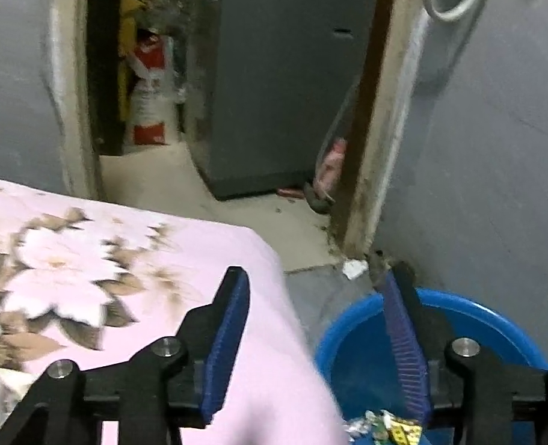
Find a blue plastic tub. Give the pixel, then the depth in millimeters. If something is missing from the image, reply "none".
x=359, y=349, 415 mm
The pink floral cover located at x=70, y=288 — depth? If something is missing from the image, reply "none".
254 mm
